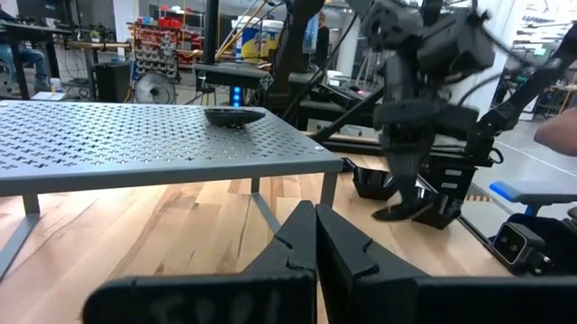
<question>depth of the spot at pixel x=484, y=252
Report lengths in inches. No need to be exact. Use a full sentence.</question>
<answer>The camera sees the spot at pixel x=484, y=252 at a depth of 17 inches.</answer>
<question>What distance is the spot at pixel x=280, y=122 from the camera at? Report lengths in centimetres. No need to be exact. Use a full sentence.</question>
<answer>From where the picture was taken, the spot at pixel x=280, y=122 is about 37 centimetres away.</answer>
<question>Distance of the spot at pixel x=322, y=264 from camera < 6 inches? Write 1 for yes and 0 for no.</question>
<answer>1</answer>
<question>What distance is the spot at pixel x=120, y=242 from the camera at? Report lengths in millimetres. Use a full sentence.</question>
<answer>The range from the camera to the spot at pixel x=120, y=242 is 362 millimetres.</answer>
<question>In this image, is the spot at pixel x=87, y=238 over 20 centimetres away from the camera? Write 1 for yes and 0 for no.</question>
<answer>1</answer>
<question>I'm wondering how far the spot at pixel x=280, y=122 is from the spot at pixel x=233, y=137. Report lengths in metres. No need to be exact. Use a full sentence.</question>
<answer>Measured point to point, the spot at pixel x=233, y=137 and the spot at pixel x=280, y=122 are 0.09 metres apart.</answer>
